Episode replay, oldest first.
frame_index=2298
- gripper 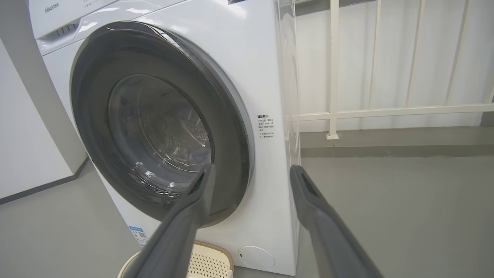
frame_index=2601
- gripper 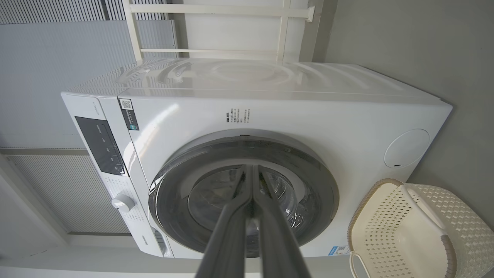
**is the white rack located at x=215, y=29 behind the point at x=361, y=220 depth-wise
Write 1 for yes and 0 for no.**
1

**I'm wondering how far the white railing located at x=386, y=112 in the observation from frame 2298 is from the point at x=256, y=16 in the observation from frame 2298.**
Around 96 cm.

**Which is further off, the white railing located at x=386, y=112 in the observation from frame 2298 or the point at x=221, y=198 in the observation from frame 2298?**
The white railing located at x=386, y=112 in the observation from frame 2298 sits farther back.

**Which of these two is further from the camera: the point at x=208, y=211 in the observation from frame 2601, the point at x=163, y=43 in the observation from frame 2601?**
The point at x=163, y=43 in the observation from frame 2601, it's more distant.

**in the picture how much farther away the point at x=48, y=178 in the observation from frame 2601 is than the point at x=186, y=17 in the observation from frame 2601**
Close to 26 cm.

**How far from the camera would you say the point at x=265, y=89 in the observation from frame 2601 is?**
37 cm.

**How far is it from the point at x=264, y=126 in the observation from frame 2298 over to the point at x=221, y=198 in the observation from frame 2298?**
The distance is about 16 cm.

